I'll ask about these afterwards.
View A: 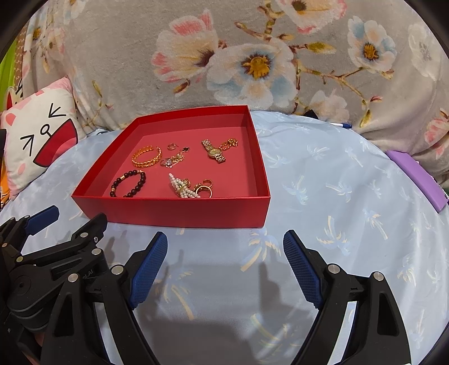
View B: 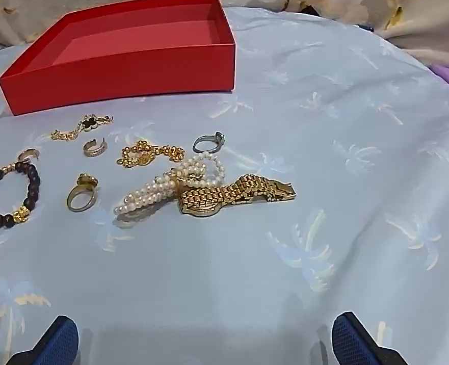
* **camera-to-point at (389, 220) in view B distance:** 17.6 centimetres
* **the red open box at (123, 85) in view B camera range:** 28.5 centimetres
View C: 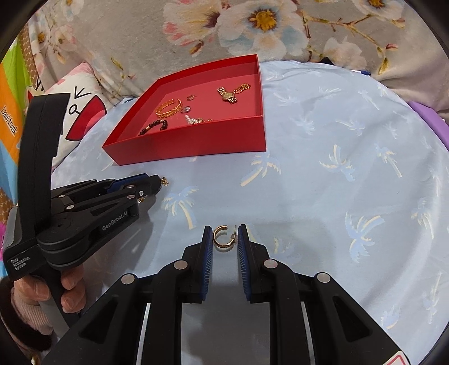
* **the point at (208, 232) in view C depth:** 11.5 centimetres
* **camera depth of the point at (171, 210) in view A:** 16.2 centimetres
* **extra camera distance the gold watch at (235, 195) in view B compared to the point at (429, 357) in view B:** 7.2 centimetres
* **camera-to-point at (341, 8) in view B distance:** 52.4 centimetres
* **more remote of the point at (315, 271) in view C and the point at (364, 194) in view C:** The point at (364, 194) in view C
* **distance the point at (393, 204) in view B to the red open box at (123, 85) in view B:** 25.3 centimetres
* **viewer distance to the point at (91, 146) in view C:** 37.3 centimetres
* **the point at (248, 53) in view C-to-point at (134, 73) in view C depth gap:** 7.3 centimetres
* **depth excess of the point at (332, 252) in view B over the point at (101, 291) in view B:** 2.3 centimetres
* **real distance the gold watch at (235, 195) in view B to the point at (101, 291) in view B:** 9.1 centimetres
